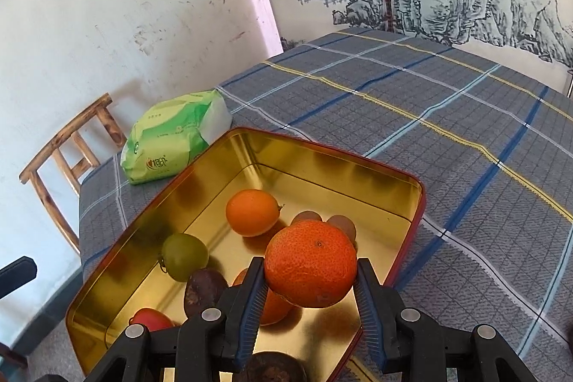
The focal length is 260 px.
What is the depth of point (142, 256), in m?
0.186
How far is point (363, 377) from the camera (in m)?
0.127
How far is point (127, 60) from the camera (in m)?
0.652
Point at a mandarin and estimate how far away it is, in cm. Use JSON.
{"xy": [310, 263], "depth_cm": 10.1}
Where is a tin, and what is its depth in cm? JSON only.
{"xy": [106, 260], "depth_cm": 15.6}
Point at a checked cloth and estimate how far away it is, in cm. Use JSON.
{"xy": [479, 145], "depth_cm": 22.9}
